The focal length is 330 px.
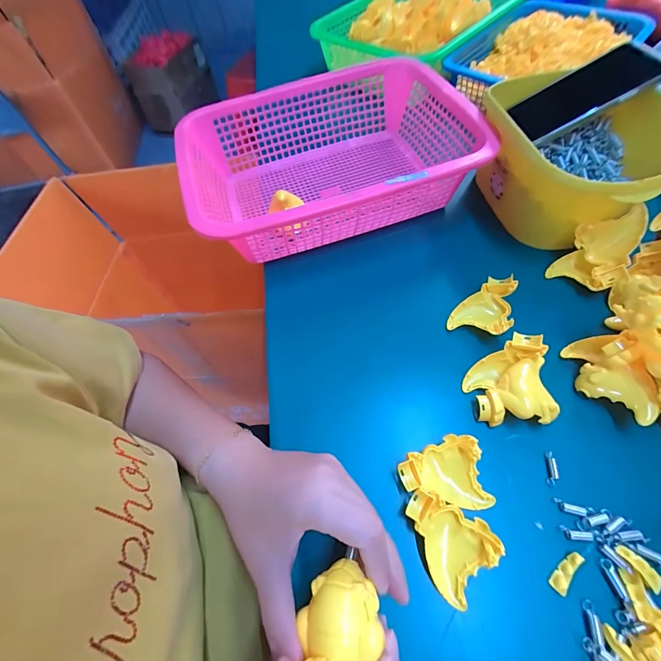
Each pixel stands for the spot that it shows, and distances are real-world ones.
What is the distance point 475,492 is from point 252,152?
51.7 cm

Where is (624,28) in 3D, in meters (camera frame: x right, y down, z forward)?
(0.472, -0.486, 0.523)

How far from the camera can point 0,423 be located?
0.16 meters

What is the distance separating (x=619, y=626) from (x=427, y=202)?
40.2 centimetres

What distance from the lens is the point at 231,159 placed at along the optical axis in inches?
19.21

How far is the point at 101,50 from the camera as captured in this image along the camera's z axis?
1.53 meters

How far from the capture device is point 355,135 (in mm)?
522

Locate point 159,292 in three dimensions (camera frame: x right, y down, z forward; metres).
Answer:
(-0.519, -0.115, 0.984)

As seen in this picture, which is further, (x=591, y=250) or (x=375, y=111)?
(x=375, y=111)

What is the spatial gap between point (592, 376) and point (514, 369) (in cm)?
6.4

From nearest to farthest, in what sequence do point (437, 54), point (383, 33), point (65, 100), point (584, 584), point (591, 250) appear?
point (584, 584) < point (591, 250) < point (437, 54) < point (383, 33) < point (65, 100)

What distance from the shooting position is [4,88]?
1.34 metres

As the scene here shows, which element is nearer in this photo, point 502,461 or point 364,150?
point 502,461

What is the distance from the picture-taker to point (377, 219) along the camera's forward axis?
1.279 ft

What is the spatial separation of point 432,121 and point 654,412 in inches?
16.11

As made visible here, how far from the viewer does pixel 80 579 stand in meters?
0.16

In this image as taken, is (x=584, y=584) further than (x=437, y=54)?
No

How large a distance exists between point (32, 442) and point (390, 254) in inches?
14.41

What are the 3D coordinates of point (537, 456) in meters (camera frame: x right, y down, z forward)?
(0.177, 0.108, 0.278)

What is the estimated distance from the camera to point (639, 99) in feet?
1.14

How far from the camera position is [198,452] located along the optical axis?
26.4 cm

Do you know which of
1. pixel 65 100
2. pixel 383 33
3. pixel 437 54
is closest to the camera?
pixel 437 54

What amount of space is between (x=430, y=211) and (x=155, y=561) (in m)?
0.44
